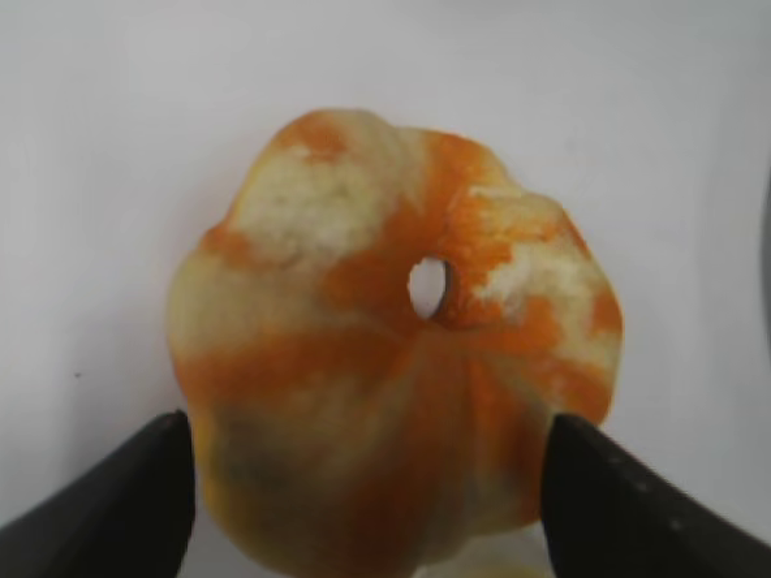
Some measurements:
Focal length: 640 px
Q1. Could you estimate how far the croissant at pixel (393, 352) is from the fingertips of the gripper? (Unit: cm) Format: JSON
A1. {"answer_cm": 2.4}

